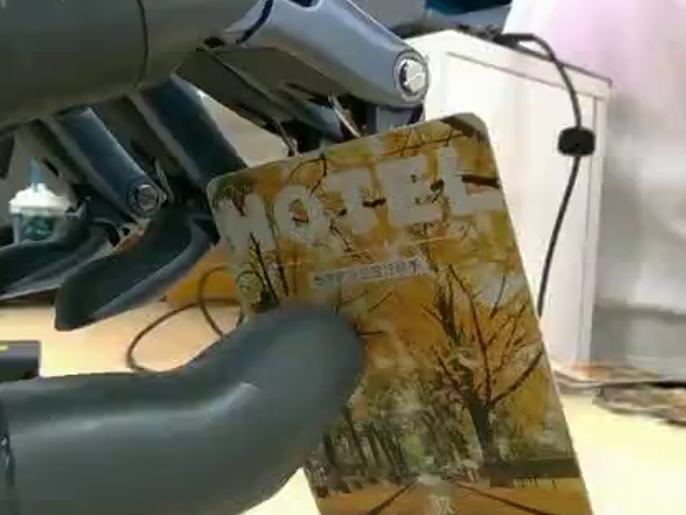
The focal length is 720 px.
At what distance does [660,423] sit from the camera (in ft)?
1.513

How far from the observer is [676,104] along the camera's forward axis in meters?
0.592

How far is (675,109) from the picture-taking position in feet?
1.948

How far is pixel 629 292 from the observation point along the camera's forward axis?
0.640 m

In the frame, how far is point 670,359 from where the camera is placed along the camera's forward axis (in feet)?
2.062

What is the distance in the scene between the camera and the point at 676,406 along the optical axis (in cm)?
48.2

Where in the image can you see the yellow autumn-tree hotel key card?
(414, 359)

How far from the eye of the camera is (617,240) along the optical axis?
64.5cm

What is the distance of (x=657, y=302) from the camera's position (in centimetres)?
62.3
